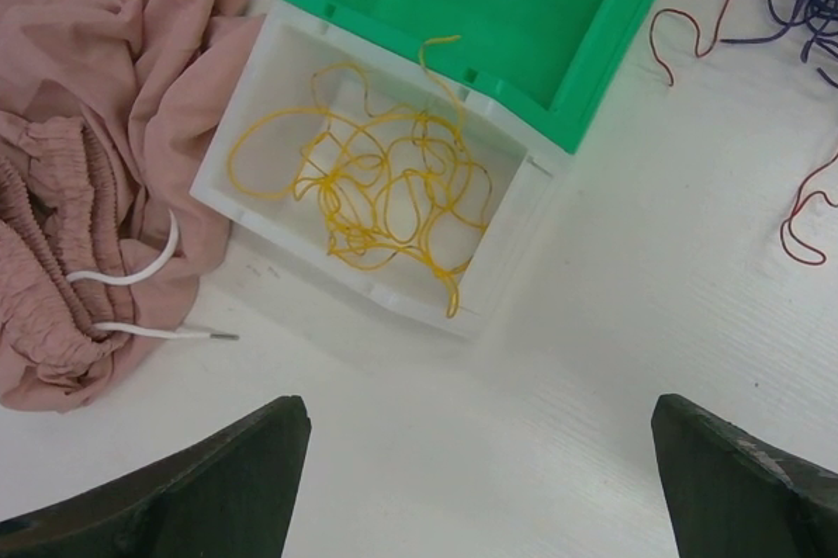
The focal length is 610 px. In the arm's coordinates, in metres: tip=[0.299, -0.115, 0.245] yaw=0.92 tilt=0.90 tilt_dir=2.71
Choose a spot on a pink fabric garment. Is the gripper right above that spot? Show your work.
Pink fabric garment: pixel (93, 73)
Going straight down, the gripper lands at: (583, 355)
Gap right in the picture ≈ -0.302 m
Gap up in the picture ≈ 0.181 m
Picture right, in the arm's axes = (cos(yaw), sin(yaw)) = (cos(0.92), sin(0.92)) = (0.606, 0.796)
Picture up, in the arm's axes = (-sin(yaw), cos(yaw)) = (-0.796, 0.606)
Move = gap right · picture right + gap up · picture up = -0.302 · (0.606, 0.796) + 0.181 · (-0.796, 0.606) = (-0.327, -0.131) m
Target = tip + move = (0.299, -0.115) + (-0.327, -0.131) = (-0.028, -0.246) m
Distance to move = √((-0.327)² + (-0.131)²) = 0.352 m
Lined up (within 0.02 m)? 0.352 ≥ 0.02, so no
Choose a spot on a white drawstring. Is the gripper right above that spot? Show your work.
White drawstring: pixel (151, 270)
Going straight down, the gripper lands at: (583, 355)
Gap right in the picture ≈ -0.267 m
Gap up in the picture ≈ 0.055 m
Picture right, in the arm's axes = (cos(yaw), sin(yaw)) = (cos(0.92), sin(0.92)) = (0.606, 0.796)
Picture up, in the arm's axes = (-sin(yaw), cos(yaw)) = (-0.796, 0.606)
Move = gap right · picture right + gap up · picture up = -0.267 · (0.606, 0.796) + 0.055 · (-0.796, 0.606) = (-0.206, -0.179) m
Target = tip + move = (0.299, -0.115) + (-0.206, -0.179) = (0.093, -0.294) m
Distance to move = √((-0.206)² + (-0.179)²) = 0.273 m
Lined up (within 0.02 m)? 0.273 ≥ 0.02, so no
